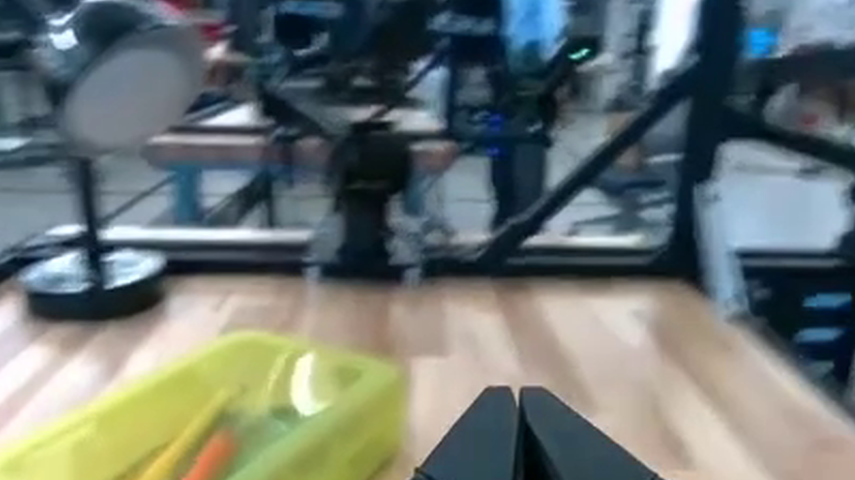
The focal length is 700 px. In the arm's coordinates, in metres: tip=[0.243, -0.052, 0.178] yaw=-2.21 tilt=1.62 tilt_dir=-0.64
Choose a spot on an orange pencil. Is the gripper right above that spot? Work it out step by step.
Orange pencil: pixel (221, 446)
Where the gripper would land: below the picture
Offset right in the picture ≈ -0.149 m
Offset up in the picture ≈ 0.274 m
Picture right, in the arm's axes = (cos(yaw), sin(yaw)) = (cos(-2.21), sin(-2.21)) = (-0.597, -0.803)
Picture up, in the arm's axes = (-sin(yaw), cos(yaw)) = (0.803, -0.597)
Move = offset right × picture right + offset up × picture up = -0.149 × (-0.597, -0.803) + 0.274 × (0.803, -0.597) = (0.309, -0.044) m
New position = tip + move = (0.243, -0.052) + (0.309, -0.044) = (0.552, -0.096) m
Distance to move = √(0.309² + (-0.044)²) = 0.312 m
Lined up (within 0.02 m)? 0.312 ≥ 0.02, so no
